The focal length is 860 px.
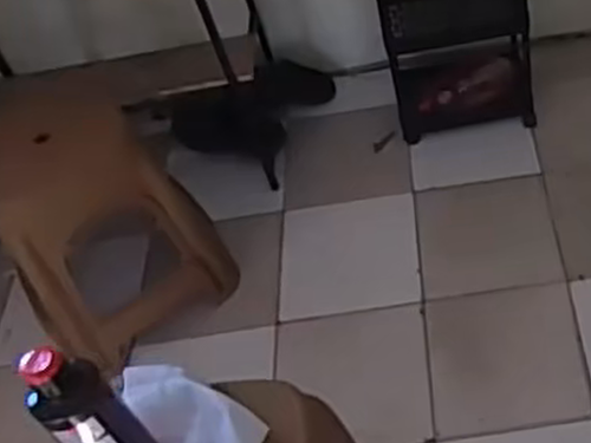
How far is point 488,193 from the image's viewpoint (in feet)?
6.083

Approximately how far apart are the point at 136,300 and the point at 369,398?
0.602 meters

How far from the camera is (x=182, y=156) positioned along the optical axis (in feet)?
6.829

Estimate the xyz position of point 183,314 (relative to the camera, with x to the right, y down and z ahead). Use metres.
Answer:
(-0.208, 0.180, 1.846)

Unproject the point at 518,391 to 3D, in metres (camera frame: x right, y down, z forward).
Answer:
(0.412, 0.312, 1.576)

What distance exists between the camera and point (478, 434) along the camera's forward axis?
1542 millimetres

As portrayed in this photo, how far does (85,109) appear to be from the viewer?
161.5cm

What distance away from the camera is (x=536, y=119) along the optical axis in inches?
74.90

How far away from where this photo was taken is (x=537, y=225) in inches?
69.93

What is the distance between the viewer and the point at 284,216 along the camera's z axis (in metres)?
1.955

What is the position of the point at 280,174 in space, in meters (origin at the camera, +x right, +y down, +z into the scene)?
(-0.024, -0.113, 2.036)

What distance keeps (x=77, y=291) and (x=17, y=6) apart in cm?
76.7

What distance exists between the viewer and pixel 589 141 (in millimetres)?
1862

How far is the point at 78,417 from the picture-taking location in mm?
992

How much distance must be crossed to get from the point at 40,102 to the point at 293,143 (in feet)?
2.033
